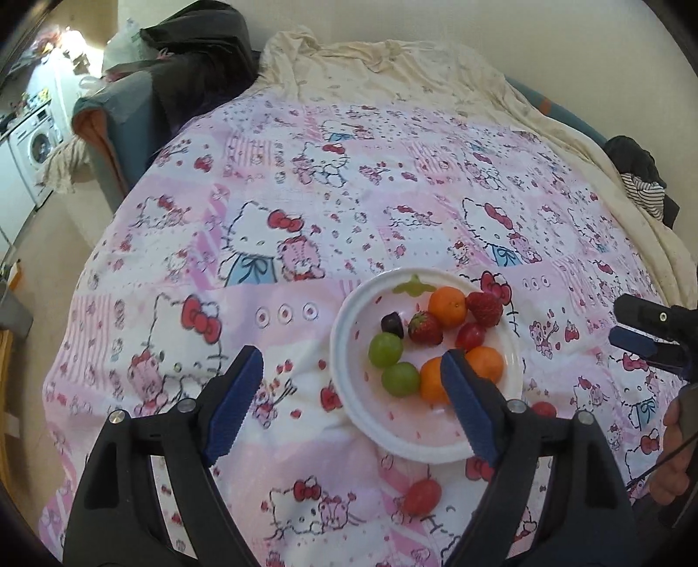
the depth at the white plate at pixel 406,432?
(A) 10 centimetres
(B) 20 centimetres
B
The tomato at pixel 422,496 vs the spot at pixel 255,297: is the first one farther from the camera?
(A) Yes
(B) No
B
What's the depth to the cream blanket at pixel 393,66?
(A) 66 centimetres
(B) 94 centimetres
B
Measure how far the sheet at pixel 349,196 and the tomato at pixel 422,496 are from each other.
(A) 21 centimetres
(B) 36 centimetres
B
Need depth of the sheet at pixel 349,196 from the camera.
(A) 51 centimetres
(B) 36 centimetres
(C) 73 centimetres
B
